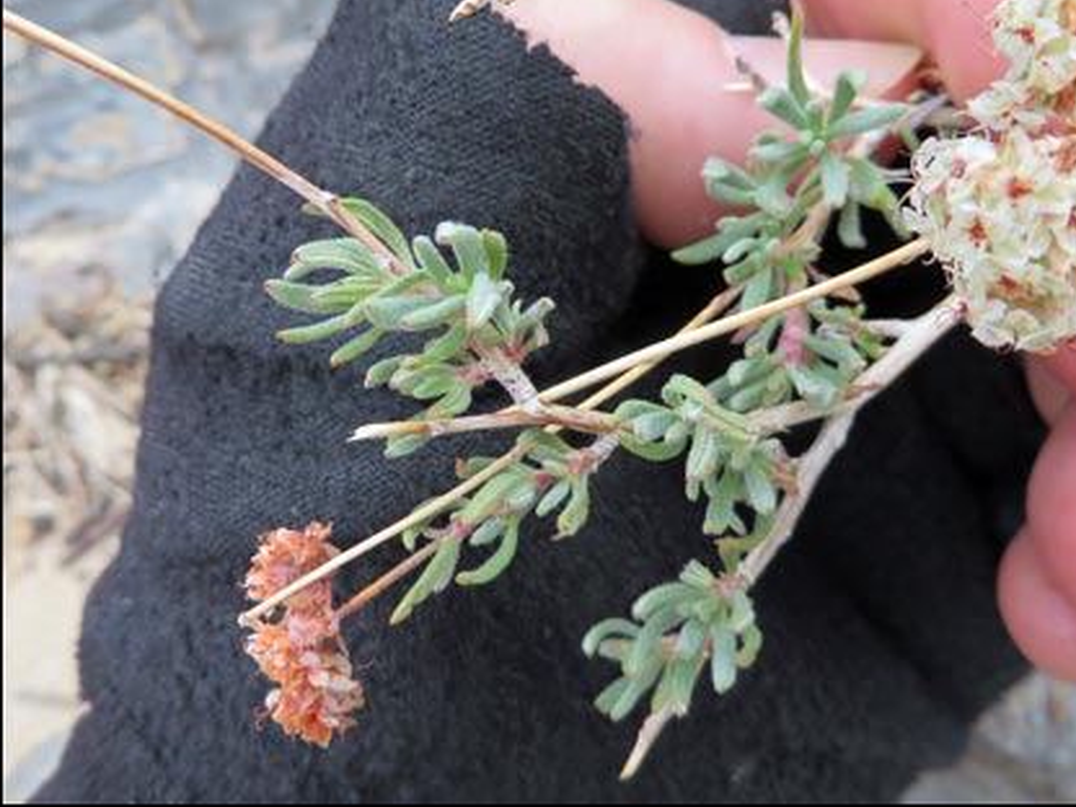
camera to the rust-colored flower cluster @ (301, 637) distance pls
Use inches. Number only.
5.9

Next, the distance between the black glove @ (518, 640) and the rust-colored flower cluster @ (301, 637). Use inches. Number only.
2.3

What's the distance to the black glove from the camera position in inches? Number only.
8.1

Pixel (360, 68) vs pixel (932, 464): is the first one farther from the camera?
no

What is the depth value of pixel (924, 402) in inches? Number only.
10.2

How far from the camera would you say pixel (469, 342) is in inches? Number only.
5.8

How far are pixel (924, 402) and pixel (932, 464) from each other in inches? Number only.
0.3

Now find how far pixel (360, 68) is from pixel (469, 342). Use inches. Number only.
2.0

